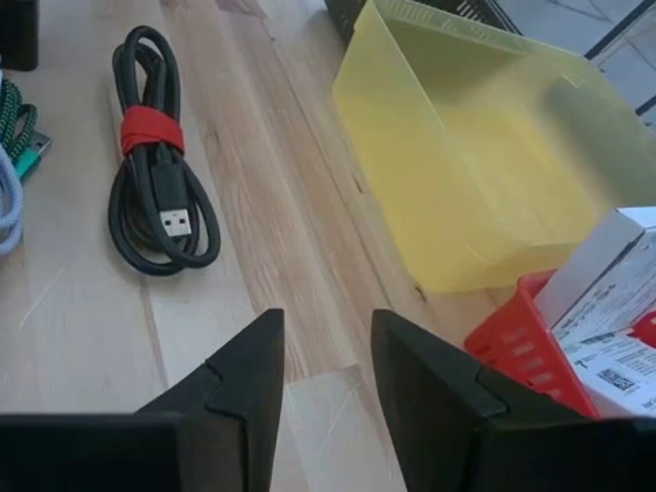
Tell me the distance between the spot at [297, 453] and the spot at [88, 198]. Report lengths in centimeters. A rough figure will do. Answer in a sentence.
A straight line from the spot at [297, 453] to the spot at [88, 198] would be 14 centimeters long.
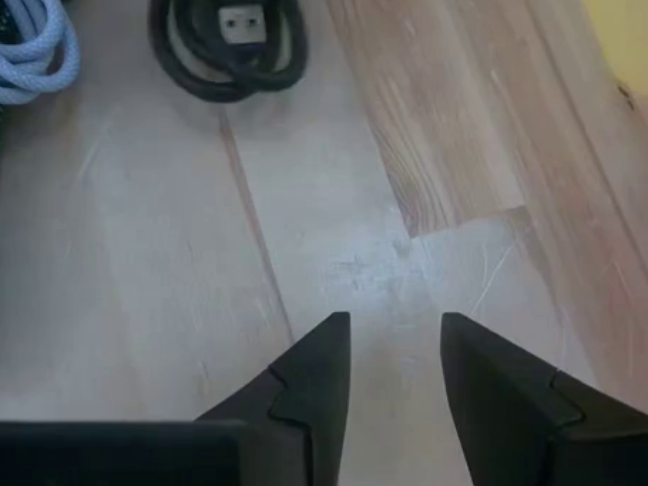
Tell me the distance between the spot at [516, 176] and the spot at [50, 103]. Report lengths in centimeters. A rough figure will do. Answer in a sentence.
A straight line from the spot at [516, 176] to the spot at [50, 103] would be 15 centimeters long.
